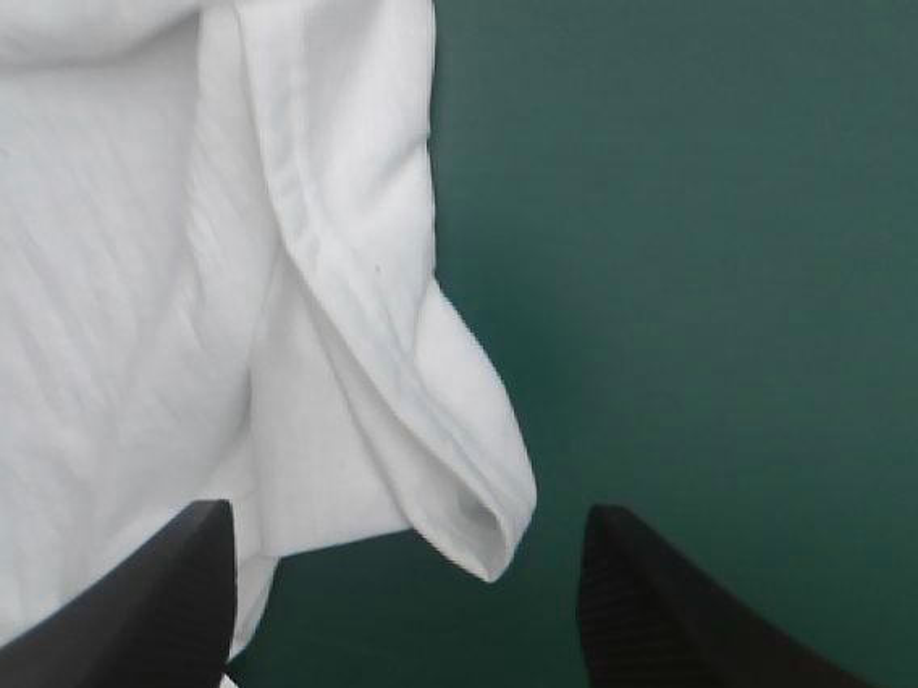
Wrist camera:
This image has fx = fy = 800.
Question: How far ahead along the tool axis is the T-shirt at [450, 469] from the TCP, in meters? Roughly is fine. Leave out the unit.
Answer: 0.10

Question: Is the T-shirt at [450, 469] leftwards compared to the claw? (yes/no)
Answer: no

